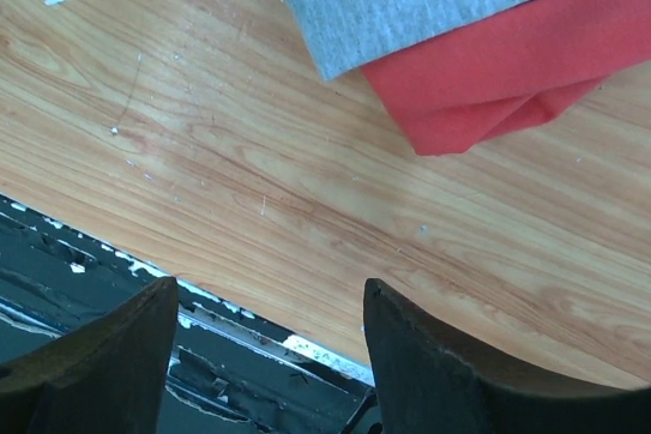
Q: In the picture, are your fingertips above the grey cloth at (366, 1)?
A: No.
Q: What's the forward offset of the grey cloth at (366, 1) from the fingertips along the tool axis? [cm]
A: 7.4 cm.
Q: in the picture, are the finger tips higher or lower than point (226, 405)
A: Higher.
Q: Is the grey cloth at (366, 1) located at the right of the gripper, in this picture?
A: Yes.
